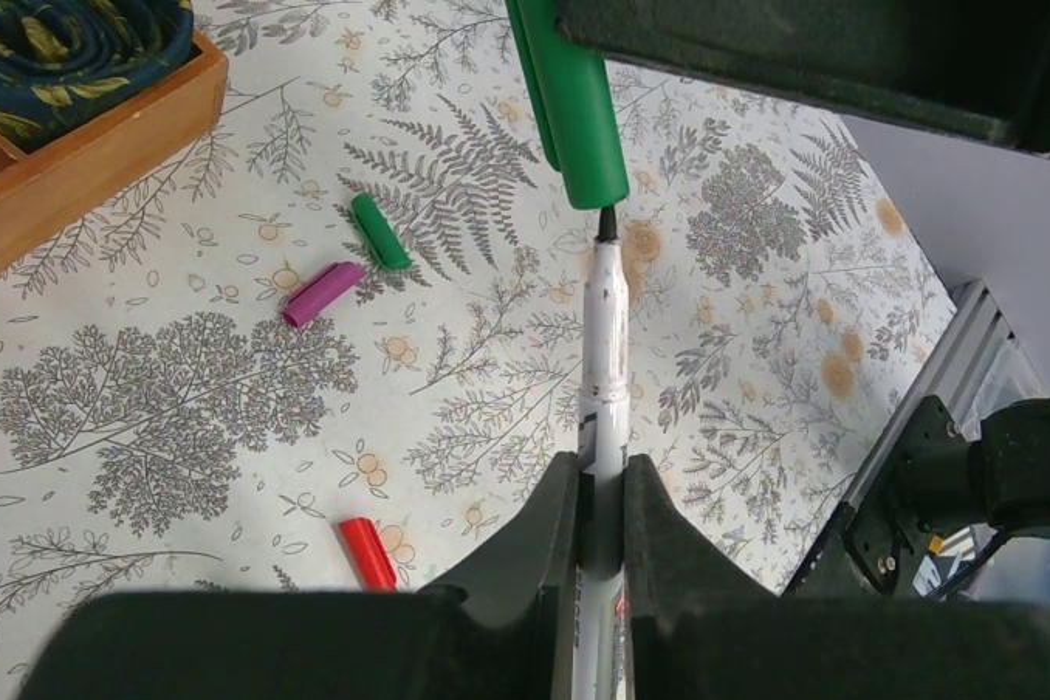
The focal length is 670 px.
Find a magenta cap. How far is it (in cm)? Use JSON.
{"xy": [319, 293], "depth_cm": 31.3}
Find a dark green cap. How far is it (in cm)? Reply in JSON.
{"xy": [380, 229], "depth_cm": 33.9}
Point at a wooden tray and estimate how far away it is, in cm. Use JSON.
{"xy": [93, 147], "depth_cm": 24.4}
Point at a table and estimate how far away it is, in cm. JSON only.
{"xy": [186, 403], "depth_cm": 27.8}
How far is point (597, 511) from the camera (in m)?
0.12
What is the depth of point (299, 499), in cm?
29.4
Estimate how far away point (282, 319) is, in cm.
31.0
